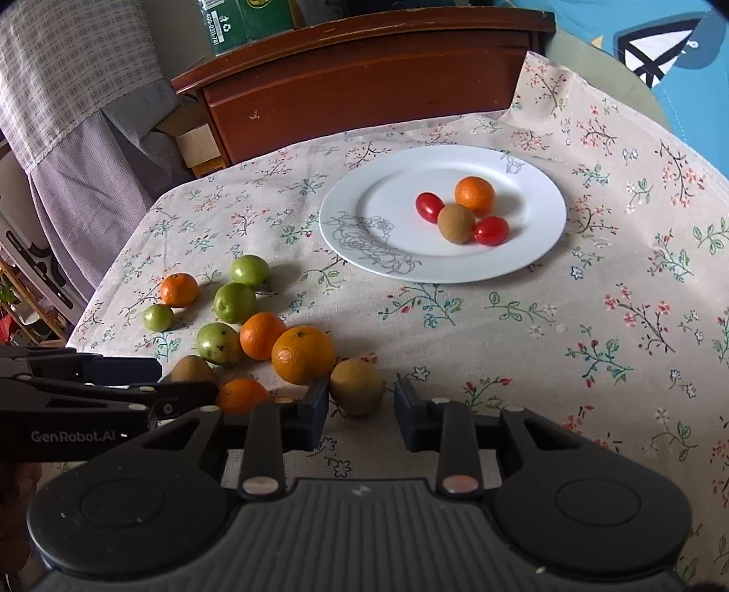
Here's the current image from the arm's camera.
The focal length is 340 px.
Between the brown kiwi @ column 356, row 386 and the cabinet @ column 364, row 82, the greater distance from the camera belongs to the cabinet.
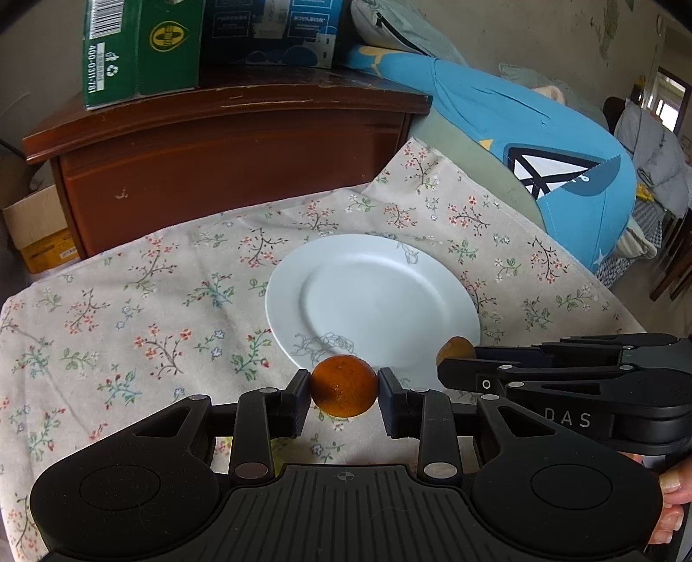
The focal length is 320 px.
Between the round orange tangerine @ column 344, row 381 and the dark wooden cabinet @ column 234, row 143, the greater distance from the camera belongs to the dark wooden cabinet.
